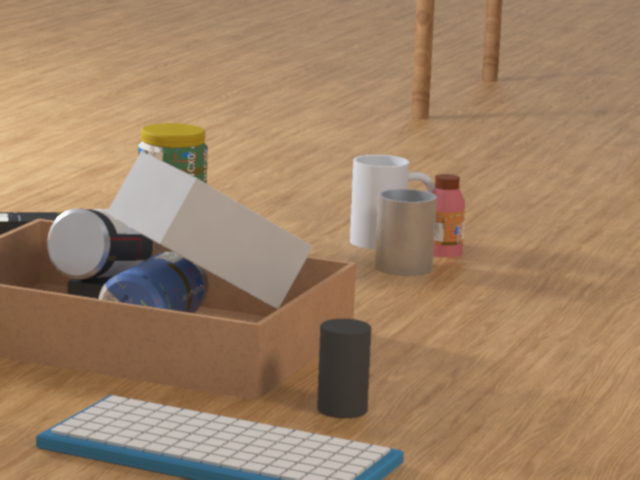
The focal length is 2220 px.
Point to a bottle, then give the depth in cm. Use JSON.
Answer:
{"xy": [448, 216], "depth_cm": 266.8}

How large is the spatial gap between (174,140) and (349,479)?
0.82 meters

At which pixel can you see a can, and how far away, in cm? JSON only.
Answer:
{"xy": [95, 245], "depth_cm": 231.9}

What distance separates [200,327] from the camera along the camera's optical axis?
214.2 cm

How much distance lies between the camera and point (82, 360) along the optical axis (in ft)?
7.21

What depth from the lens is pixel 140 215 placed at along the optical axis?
87.84 inches

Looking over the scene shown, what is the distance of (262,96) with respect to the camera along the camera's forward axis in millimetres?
3631

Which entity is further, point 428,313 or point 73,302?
point 428,313

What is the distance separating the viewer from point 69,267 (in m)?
2.33

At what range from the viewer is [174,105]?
353.0cm

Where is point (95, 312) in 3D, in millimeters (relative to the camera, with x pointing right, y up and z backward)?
(-221, -71, -2181)

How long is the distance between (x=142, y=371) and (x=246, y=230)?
6.96 inches

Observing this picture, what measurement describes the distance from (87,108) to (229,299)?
1.13 metres

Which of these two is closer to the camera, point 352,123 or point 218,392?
point 218,392

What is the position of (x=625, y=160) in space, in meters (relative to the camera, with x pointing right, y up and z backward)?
(0.448, 0.117, -3.259)

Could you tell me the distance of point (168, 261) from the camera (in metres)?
2.32

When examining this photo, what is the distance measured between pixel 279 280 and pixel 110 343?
190 mm

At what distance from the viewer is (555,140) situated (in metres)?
3.38

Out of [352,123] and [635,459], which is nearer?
[635,459]
